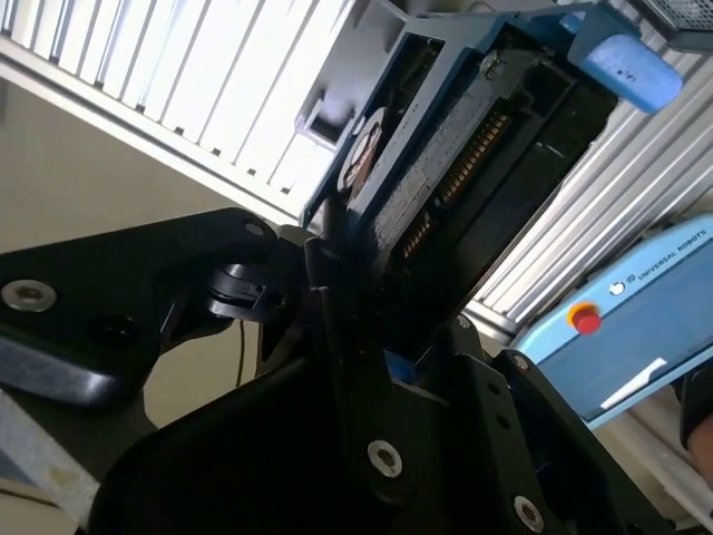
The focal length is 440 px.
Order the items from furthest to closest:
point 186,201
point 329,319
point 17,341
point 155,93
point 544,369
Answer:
point 186,201 → point 544,369 → point 155,93 → point 329,319 → point 17,341

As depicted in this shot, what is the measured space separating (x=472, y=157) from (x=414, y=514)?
0.248 feet

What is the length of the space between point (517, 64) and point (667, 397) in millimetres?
1218

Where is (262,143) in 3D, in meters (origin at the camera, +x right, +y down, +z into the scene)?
(-0.094, -0.124, 0.448)

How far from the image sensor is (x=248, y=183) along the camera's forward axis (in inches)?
18.47

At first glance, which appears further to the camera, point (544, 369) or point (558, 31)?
point (544, 369)

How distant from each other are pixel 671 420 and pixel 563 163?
119.7 cm

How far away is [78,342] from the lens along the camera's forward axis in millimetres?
64

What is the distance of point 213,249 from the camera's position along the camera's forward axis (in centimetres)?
9.7

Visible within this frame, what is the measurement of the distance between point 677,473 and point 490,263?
1142 mm

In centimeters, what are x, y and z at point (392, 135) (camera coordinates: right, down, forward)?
(1.4, -4.7, 16.1)

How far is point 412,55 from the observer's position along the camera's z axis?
172 millimetres

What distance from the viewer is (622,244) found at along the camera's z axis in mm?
513

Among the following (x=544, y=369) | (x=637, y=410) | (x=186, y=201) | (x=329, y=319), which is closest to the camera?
(x=329, y=319)

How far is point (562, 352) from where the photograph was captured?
54.8 centimetres

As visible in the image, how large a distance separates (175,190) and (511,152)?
4.246ft

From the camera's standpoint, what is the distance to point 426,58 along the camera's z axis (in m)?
0.159

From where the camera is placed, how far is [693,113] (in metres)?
0.435

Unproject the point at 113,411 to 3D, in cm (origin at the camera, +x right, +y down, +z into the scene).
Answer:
(-3.6, 2.2, 6.6)

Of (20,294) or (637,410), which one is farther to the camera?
(637,410)

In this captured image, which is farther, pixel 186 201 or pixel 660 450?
pixel 186 201

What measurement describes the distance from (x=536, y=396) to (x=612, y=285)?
0.459 metres

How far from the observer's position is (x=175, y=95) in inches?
16.64
